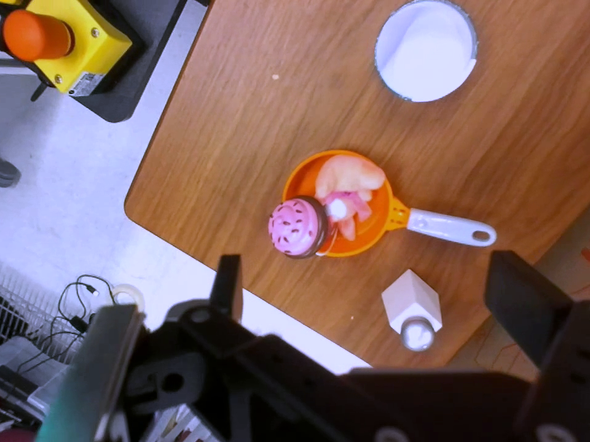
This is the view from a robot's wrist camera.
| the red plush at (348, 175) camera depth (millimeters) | 338 |
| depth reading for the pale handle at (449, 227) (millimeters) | 343 |
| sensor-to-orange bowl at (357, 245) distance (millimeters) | 375 |
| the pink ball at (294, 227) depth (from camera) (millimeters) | 329 |
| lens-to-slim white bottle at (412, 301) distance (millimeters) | 352 |
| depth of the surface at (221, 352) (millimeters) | 96 |
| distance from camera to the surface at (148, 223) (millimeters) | 433 |
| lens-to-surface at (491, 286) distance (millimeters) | 157 |
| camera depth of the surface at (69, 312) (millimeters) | 1432 |
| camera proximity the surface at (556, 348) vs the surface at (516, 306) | surface at (556, 348) |
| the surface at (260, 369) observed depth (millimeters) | 86 |
